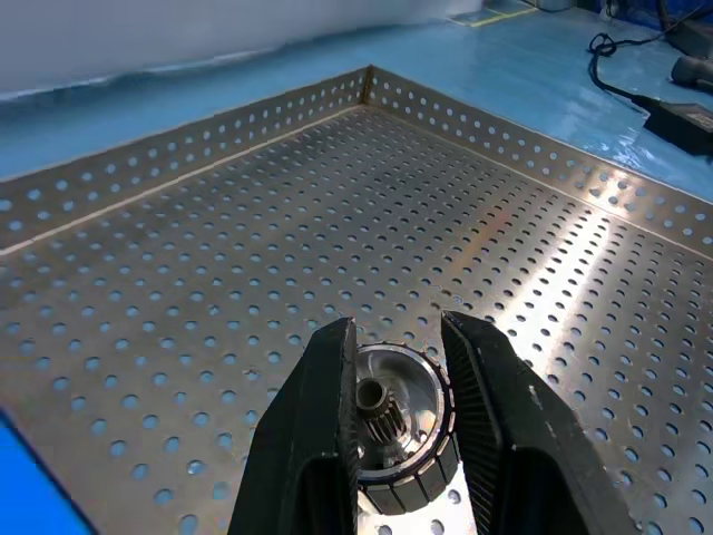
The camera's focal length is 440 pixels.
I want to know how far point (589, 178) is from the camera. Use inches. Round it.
14

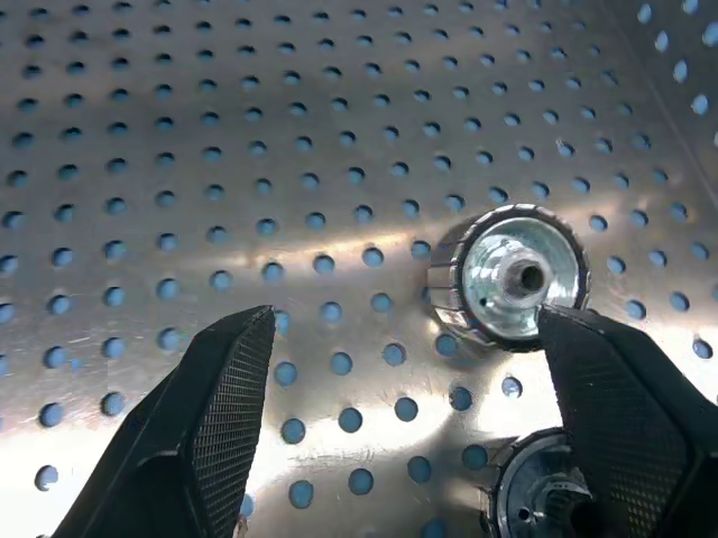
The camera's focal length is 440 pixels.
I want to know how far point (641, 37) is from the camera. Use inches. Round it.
9

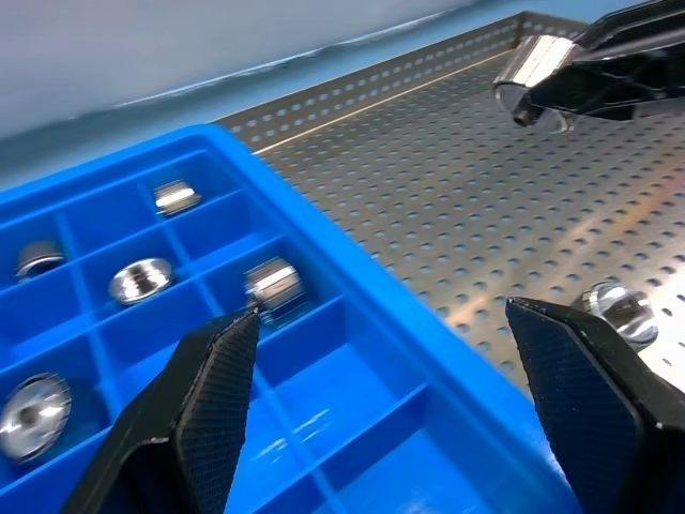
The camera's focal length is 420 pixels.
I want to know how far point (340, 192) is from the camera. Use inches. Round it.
13

